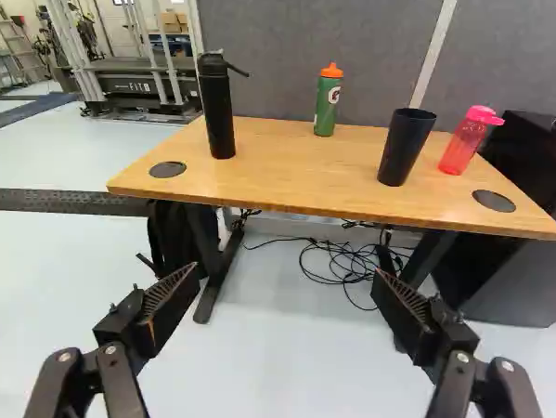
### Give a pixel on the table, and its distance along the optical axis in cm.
(287,179), 57.1 centimeters

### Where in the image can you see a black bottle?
(217,110)

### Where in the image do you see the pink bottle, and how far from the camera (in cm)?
(466,143), 55.4 centimeters

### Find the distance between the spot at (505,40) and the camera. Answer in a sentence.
The distance from the camera to the spot at (505,40) is 70.7 centimeters.

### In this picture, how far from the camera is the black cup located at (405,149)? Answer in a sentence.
From the viewpoint of this photo, the black cup located at (405,149) is 48.9 centimeters away.

